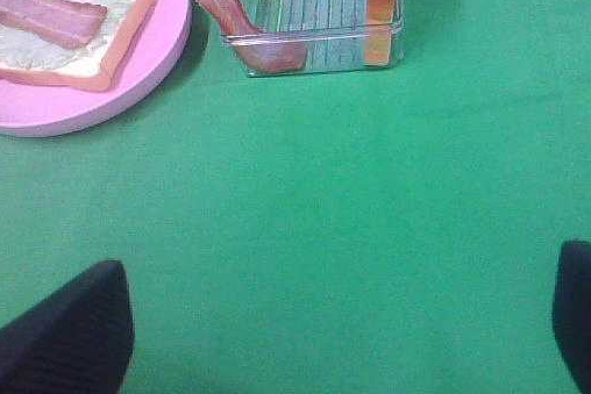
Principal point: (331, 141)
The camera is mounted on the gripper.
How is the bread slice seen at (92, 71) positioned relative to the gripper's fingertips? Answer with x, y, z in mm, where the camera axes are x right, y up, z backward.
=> (-179, 83, -318)
